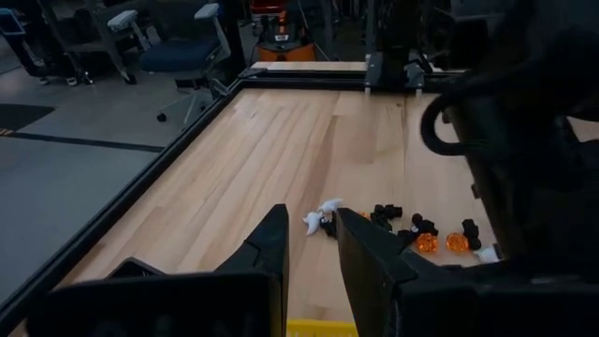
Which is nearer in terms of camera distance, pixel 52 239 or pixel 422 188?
pixel 422 188

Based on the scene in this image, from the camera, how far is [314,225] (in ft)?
1.269

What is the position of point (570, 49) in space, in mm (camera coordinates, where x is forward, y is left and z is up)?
(115, -103, 47)

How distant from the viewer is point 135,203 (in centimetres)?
46.1

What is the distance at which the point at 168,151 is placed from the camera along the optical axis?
0.540 metres

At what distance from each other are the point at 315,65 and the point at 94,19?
11.841 feet

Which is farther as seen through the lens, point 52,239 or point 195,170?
point 52,239

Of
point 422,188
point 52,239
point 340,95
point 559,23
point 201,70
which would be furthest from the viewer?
point 201,70

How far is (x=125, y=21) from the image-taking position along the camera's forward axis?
6.990 feet

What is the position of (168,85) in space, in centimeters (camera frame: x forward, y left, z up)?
(339.4, 148.9, 96.4)

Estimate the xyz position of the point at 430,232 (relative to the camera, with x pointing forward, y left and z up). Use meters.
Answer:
(0.359, -0.153, -0.073)

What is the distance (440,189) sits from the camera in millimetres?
424

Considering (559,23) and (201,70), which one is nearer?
(559,23)

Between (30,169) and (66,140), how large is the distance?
0.406m

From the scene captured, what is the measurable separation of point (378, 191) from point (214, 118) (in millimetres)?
401

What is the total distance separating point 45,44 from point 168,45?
7.402 ft

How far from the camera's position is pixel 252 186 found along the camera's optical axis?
1.526 ft

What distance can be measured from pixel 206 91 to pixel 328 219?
2606 mm

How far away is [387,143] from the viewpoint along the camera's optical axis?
1.717 feet

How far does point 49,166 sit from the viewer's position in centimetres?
229.0

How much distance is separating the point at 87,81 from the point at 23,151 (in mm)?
1421

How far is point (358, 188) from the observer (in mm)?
441

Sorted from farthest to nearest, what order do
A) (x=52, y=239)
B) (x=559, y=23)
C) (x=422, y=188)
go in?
(x=52, y=239) → (x=422, y=188) → (x=559, y=23)
